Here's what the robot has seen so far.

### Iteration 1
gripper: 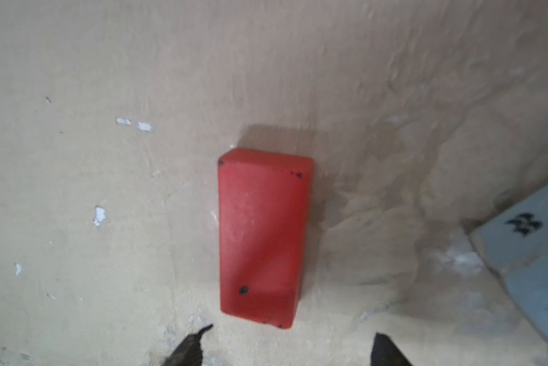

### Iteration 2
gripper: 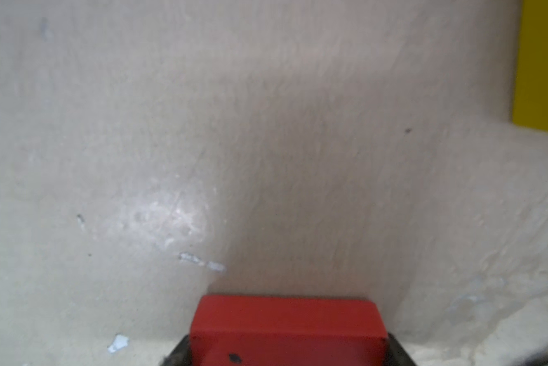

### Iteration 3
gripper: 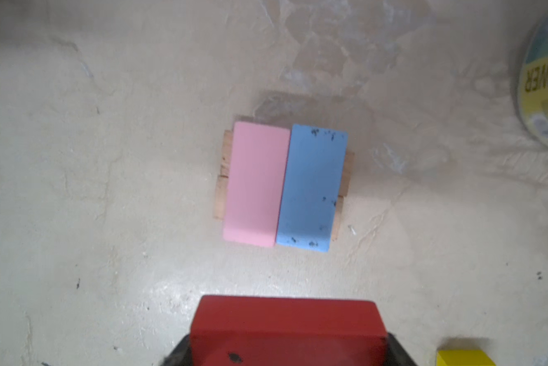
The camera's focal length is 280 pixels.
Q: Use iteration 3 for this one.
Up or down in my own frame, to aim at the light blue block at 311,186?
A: up
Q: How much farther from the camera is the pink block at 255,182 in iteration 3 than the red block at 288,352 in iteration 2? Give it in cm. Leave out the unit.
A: 6.1
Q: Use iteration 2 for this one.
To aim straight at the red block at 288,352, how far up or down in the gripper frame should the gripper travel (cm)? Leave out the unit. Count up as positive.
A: 0.9
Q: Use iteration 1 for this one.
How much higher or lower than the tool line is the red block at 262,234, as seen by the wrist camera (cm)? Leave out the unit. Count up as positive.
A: 3.5
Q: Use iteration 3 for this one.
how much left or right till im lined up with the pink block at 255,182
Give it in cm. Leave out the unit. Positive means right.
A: -1.5
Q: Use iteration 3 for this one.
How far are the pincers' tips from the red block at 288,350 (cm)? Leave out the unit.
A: 1.1
